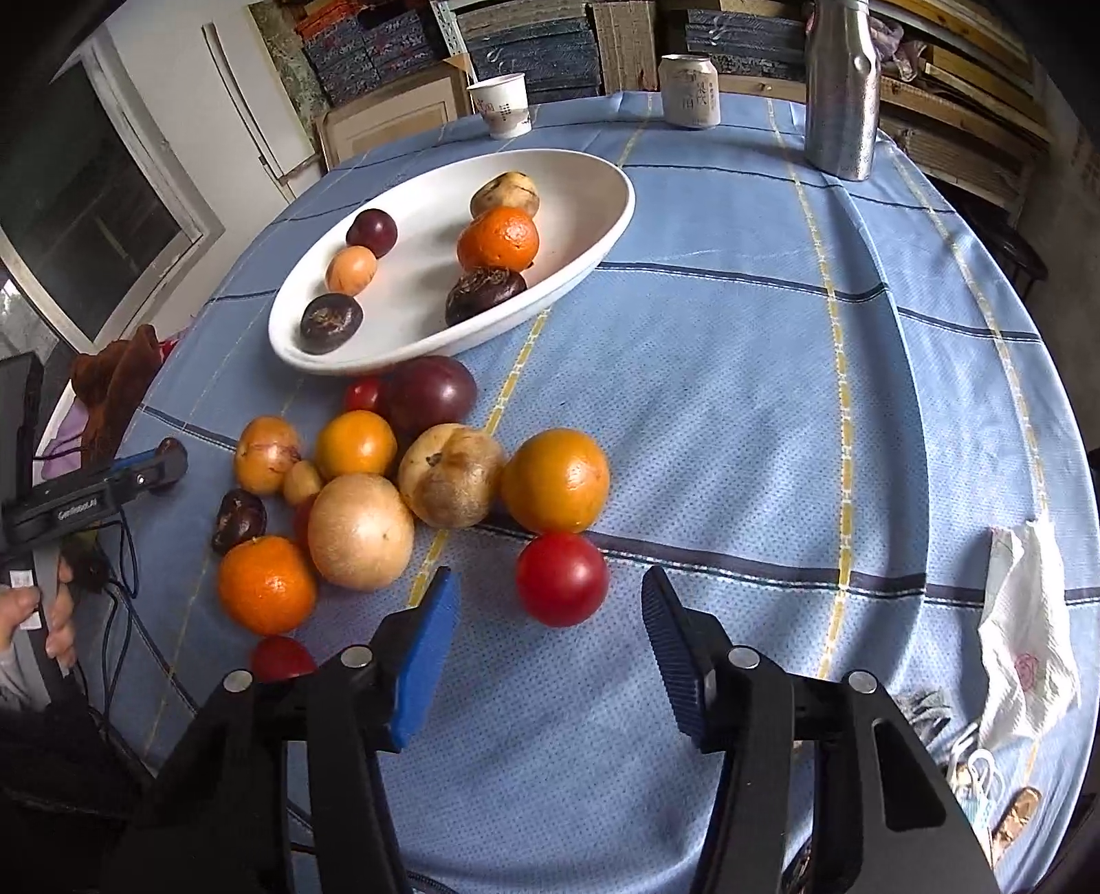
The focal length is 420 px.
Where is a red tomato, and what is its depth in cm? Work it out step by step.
Location: (563, 575)
Edge pixels: (562, 533), (562, 626)
Size in pixels = 626 - 533 = 93 px
Actual size ≈ 3.0 cm
Distance from the camera = focal length * actual size / size in pixels = 420 * 3.0 / 93 = 13.5 cm
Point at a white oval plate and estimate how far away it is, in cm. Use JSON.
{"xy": [586, 209], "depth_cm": 24.5}
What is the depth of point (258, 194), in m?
0.973
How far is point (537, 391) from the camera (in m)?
0.195
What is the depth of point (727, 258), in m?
0.216
